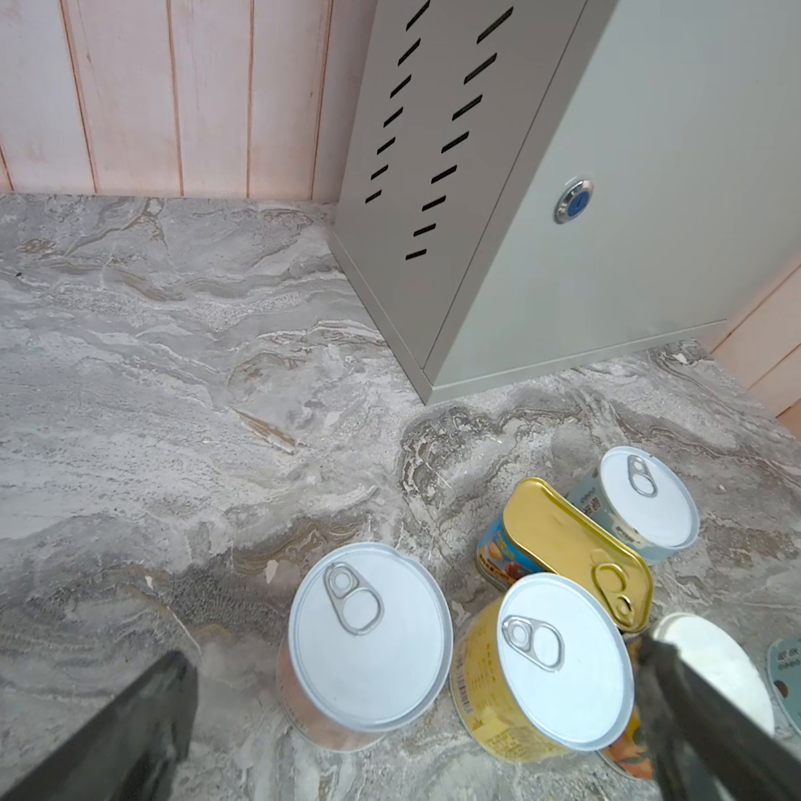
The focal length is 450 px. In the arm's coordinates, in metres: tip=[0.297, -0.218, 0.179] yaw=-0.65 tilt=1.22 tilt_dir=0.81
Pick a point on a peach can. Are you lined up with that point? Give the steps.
Peach can: at (366, 639)
Spot straight below the gripper: (306, 776)
Gap right in the picture ≈ 0.013 m
Gap up in the picture ≈ 0.040 m
Picture right, in the arm's axes = (cos(yaw), sin(yaw)) = (cos(-0.65), sin(-0.65)) = (0.796, -0.605)
Picture up, in the arm's axes = (-sin(yaw), cos(yaw)) = (0.605, 0.796)
Move = gap right * picture right + gap up * picture up = 0.013 * (0.796, -0.605) + 0.040 * (0.605, 0.796) = (0.035, 0.024) m
New position = tip + move = (0.297, -0.218) + (0.035, 0.024) = (0.332, -0.194) m
Length of the move = sqrt(0.035^2 + 0.024^2) = 0.042 m
Lined up (within 0.02 m)? 0.042 >= 0.02, so no
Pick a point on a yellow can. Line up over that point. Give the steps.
Yellow can: at (553, 665)
Spot straight below the gripper: (306, 776)
Gap right in the picture ≈ 0.106 m
Gap up in the picture ≈ 0.035 m
Picture right, in the arm's axes = (cos(yaw), sin(yaw)) = (cos(-0.65), sin(-0.65)) = (0.796, -0.605)
Picture up, in the arm's axes = (-sin(yaw), cos(yaw)) = (0.605, 0.796)
Move = gap right * picture right + gap up * picture up = 0.106 * (0.796, -0.605) + 0.035 * (0.605, 0.796) = (0.106, -0.036) m
New position = tip + move = (0.297, -0.218) + (0.106, -0.036) = (0.403, -0.254) m
Length of the move = sqrt(0.106^2 + (-0.036)^2) = 0.112 m
Lined up before the move (within 0.02 m)? 0.112 >= 0.02, so no
